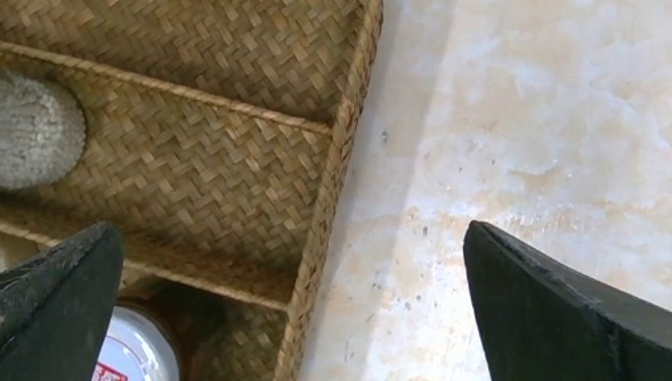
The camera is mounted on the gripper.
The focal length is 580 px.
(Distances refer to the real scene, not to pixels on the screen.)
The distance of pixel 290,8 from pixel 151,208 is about 0.140 metres.
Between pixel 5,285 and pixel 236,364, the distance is 0.252 metres.
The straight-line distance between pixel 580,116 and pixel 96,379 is 0.271 metres.
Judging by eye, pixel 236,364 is 0.334 metres from the camera.
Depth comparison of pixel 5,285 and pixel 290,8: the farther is pixel 290,8.
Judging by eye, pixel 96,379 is 0.237 metres from the camera.
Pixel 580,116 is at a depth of 0.316 metres.
